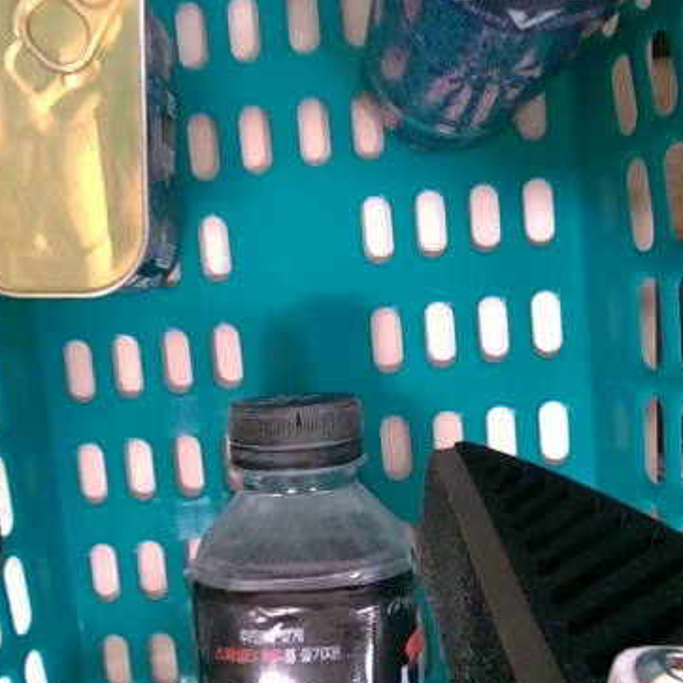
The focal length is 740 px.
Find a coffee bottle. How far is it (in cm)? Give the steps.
Location: (308, 680)
Endpoints: (195, 639), (419, 622)
Size in the image = sqrt((419 - 195)**2 + (639 - 622)**2) = 225 px
Physical size ~ 6.2 cm
Depth = focal length * physical size / size in the image = 740 * 6.2 / 225 = 20.4 cm
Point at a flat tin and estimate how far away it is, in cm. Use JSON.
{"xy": [49, 125], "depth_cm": 20.7}
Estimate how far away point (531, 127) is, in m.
0.24
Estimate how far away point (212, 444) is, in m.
0.26
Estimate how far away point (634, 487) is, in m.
0.23
